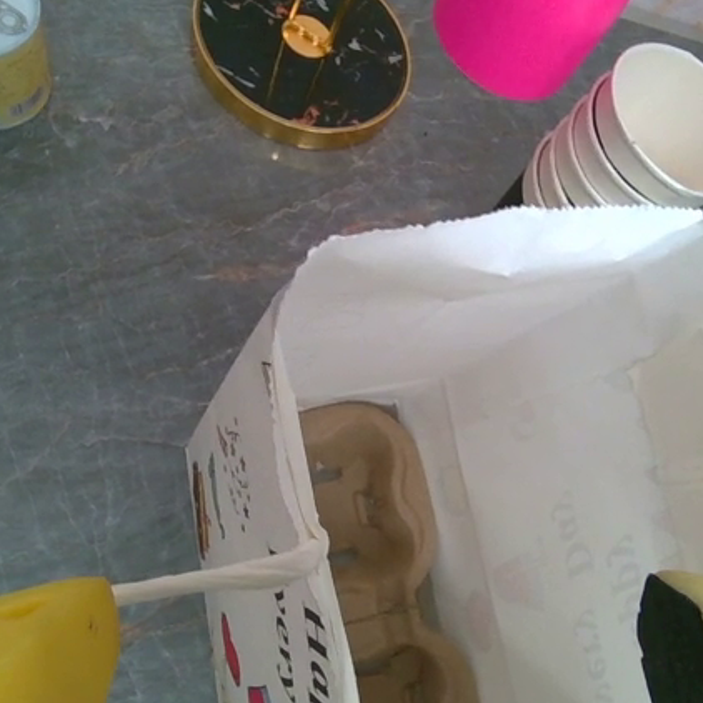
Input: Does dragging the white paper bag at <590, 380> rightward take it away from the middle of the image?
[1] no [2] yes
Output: 2
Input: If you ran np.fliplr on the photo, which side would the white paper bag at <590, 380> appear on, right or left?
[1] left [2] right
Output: 1
